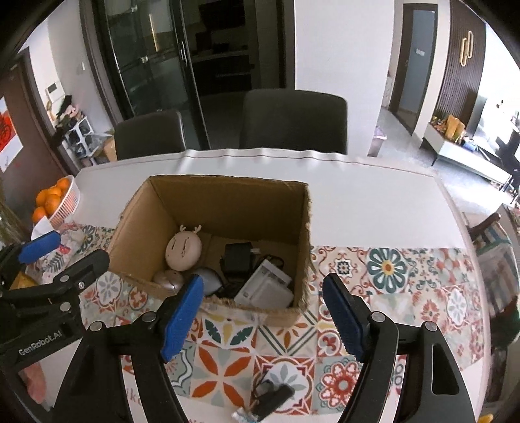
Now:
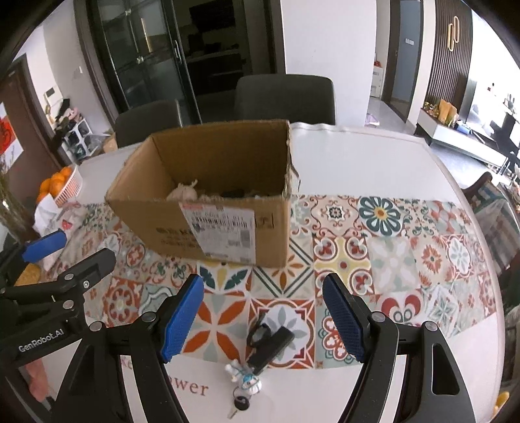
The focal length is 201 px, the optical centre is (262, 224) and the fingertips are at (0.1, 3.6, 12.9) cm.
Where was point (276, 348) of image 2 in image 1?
[278, 403]
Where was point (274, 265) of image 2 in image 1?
[279, 326]
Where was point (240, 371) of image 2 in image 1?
[245, 418]
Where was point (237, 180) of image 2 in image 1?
[246, 231]
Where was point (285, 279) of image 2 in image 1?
[289, 339]
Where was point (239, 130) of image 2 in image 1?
[251, 186]
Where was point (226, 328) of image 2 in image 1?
[232, 380]
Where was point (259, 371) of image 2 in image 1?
[262, 419]
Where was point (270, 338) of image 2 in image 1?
[273, 393]
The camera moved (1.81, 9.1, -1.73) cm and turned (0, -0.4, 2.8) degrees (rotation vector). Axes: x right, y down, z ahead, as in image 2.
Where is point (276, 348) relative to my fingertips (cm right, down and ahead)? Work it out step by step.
In image 1: (278, 403)
Lens distortion: too large to triangulate
Depth ≈ 20.5 cm
Right of the camera ≈ 1.6 cm
Down from the camera ≈ 14.8 cm
Offset = (right, down, depth) - fingertips = (1.6, 14.8, 20.5) - (0.1, 3.6, 12.9) = (1.5, 11.2, 7.6) cm
Is that point where the fingertips would close? no
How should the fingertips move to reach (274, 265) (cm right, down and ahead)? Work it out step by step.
In image 1: (279, 326)
Lens distortion: too large to triangulate
Depth ≈ 28.8 cm
Right of the camera ≈ 1.6 cm
Down from the camera ≈ 6.0 cm
Offset = (right, down, depth) - fingertips = (1.6, 6.0, 28.8) - (0.1, 3.6, 12.9) = (1.5, 2.4, 15.9) cm
Is that point where the fingertips would close? no
